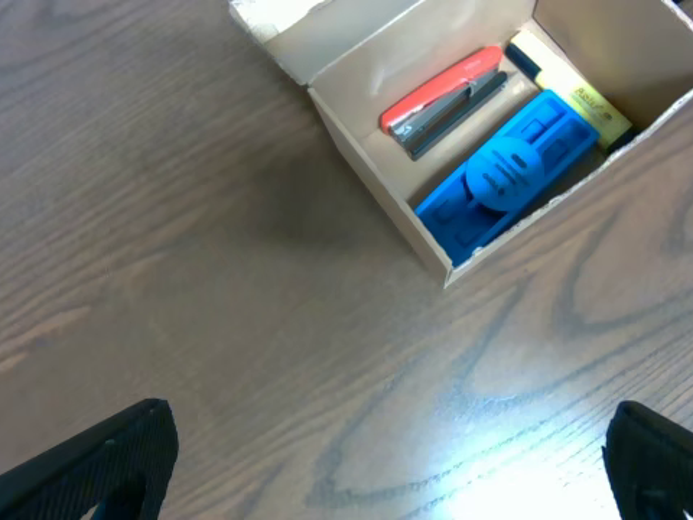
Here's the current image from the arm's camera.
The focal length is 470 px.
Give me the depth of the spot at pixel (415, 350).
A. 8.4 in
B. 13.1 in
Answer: B
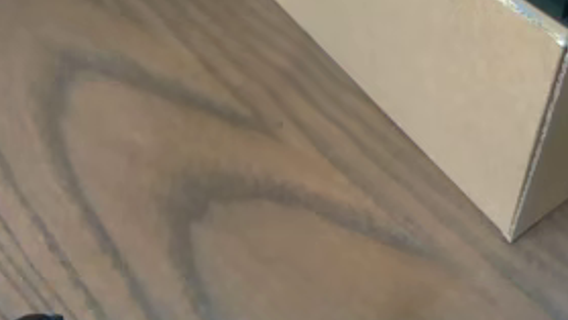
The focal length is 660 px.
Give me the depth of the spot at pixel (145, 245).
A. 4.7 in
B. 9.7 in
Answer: B
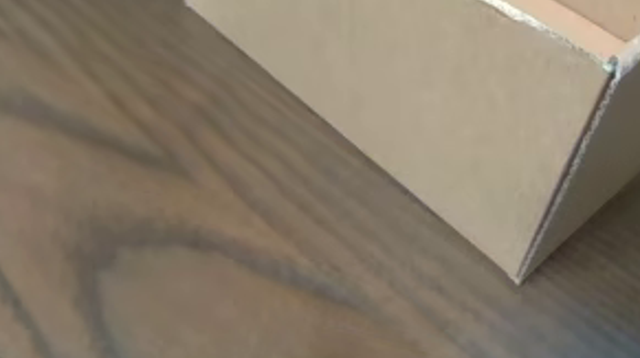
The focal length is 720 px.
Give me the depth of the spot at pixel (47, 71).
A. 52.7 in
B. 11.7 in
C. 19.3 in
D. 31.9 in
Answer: B
